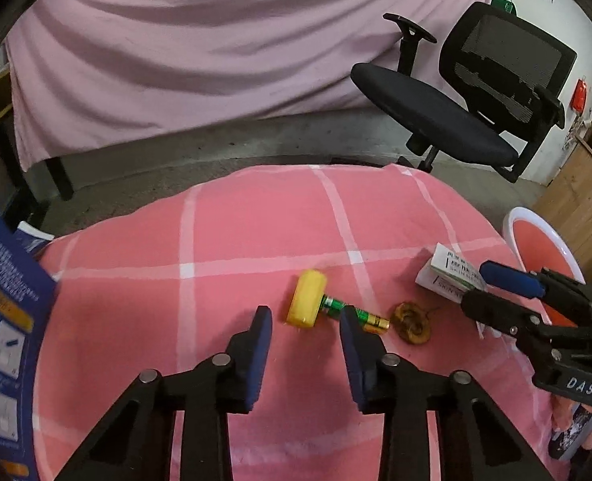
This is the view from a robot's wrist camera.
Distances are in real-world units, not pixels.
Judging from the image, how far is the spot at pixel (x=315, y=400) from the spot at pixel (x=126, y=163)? Roughly 108.9 cm
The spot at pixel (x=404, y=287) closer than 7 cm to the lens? No
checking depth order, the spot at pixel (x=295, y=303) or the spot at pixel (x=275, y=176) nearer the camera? The spot at pixel (x=295, y=303)
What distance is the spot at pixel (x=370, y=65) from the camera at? Roughly 58.0 cm
